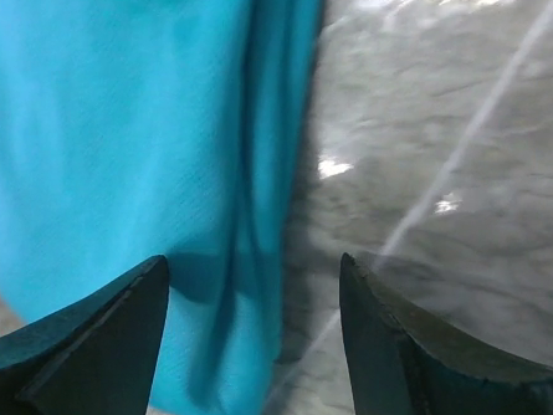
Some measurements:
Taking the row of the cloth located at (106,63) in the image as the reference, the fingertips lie below it.
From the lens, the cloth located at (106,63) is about 5.9 inches away.
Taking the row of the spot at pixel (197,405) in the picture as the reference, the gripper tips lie above it.
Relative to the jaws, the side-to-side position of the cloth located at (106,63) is 1.8 inches to the left.
